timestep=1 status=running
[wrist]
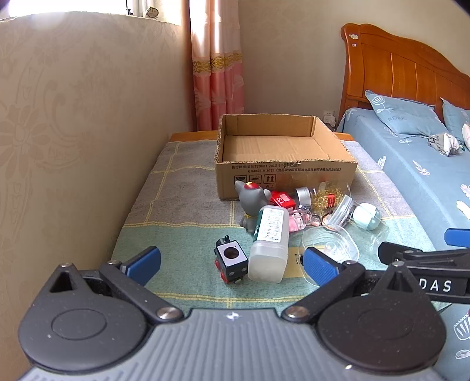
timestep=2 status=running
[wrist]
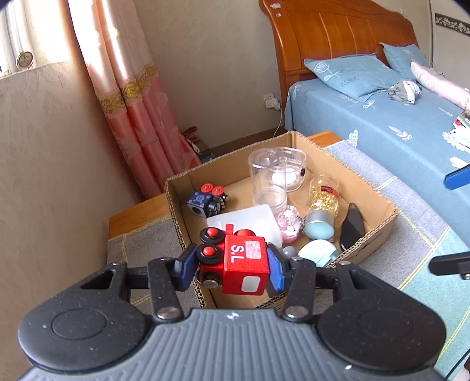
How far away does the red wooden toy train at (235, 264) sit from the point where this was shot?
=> 12.8 cm
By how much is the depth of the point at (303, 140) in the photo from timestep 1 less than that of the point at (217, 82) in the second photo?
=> 65.1 cm
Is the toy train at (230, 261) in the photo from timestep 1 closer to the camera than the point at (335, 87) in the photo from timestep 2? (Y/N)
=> Y
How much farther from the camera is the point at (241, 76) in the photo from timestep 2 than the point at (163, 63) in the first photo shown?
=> 69.0 cm
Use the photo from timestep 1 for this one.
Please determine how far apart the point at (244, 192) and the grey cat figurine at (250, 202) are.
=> 1.8 cm
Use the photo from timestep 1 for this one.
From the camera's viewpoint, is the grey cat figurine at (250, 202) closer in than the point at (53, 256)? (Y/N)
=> N
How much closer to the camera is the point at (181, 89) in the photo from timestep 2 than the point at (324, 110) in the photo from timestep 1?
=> 29.2 cm
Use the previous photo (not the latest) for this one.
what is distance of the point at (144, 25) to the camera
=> 35.9 cm
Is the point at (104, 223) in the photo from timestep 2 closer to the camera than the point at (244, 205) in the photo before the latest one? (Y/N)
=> N
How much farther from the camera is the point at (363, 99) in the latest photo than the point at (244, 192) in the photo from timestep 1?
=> 55.7 cm
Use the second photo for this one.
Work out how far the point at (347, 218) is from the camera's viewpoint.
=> 27.8 cm
